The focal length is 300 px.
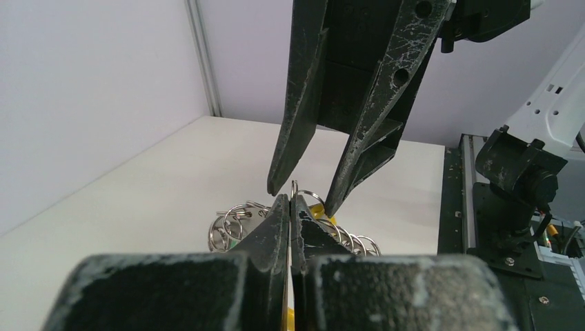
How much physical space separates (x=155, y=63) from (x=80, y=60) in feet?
0.601

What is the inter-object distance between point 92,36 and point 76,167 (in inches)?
10.76

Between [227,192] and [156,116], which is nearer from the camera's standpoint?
[227,192]

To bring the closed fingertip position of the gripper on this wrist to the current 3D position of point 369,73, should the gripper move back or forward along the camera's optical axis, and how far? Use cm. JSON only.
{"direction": "forward", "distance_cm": 3.1}

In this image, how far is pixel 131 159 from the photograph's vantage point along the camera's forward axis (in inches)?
28.72

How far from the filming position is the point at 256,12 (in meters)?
0.768

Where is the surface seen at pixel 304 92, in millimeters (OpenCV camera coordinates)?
(5, -42, 164)

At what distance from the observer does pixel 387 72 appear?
0.499ft

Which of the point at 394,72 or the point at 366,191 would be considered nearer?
the point at 394,72

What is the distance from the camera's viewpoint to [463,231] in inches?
17.91

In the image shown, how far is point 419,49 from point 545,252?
1.401 ft

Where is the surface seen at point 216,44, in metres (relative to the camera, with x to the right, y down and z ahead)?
(-0.229, -0.359, 0.863)

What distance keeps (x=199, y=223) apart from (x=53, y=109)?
36.8 cm

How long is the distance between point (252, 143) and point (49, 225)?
0.439 metres

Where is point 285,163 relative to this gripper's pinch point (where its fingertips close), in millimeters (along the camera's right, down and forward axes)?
(-3, -20, 20)

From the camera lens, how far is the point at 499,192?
41.5 cm

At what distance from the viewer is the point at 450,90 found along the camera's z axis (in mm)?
679

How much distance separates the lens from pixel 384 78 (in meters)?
0.153

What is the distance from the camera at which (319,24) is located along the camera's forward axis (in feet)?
0.523

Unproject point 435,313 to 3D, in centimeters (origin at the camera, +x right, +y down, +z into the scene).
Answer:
(1.4, 1.5, 3.0)

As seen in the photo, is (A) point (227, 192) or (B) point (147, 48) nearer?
(A) point (227, 192)

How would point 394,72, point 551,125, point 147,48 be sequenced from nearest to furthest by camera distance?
point 394,72
point 551,125
point 147,48

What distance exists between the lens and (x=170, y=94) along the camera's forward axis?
0.812 meters

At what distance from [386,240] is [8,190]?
2.155 ft

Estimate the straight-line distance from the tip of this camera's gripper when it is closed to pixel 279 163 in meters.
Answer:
0.024

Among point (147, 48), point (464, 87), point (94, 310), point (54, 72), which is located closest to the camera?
point (94, 310)

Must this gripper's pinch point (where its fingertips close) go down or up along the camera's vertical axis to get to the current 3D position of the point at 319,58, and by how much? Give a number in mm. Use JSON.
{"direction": "up", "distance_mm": 78}
